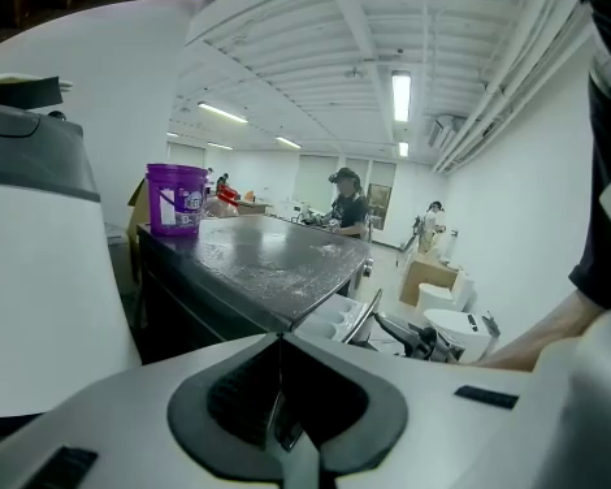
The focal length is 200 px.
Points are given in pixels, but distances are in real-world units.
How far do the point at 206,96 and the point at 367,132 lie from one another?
11.478 feet

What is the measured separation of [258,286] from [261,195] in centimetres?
478.4

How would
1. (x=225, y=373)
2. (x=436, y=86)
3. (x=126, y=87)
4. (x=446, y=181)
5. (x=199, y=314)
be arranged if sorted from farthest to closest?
(x=446, y=181)
(x=436, y=86)
(x=126, y=87)
(x=199, y=314)
(x=225, y=373)

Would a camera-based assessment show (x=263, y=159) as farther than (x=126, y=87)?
Yes

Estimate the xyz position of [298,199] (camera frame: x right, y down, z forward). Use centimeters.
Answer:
(-16.7, -112.5, 484.5)

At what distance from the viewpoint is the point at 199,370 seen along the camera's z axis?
2.49 inches

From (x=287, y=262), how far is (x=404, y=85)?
228.6 centimetres

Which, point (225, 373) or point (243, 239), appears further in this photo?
point (243, 239)

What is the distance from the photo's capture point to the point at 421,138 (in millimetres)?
3682

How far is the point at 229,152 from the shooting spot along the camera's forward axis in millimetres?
4583

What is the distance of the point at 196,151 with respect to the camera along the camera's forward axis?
419.9 centimetres

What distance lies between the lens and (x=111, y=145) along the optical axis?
791mm

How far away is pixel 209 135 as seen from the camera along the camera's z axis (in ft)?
13.051

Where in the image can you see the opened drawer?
(338, 316)

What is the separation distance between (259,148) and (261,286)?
5069 millimetres

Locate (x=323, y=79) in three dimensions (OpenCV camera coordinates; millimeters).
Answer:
(318, -2351, 2342)

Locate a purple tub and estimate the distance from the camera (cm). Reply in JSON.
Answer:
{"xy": [176, 197], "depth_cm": 39.5}

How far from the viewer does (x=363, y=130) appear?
4.037 m

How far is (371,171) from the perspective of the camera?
501.0 cm
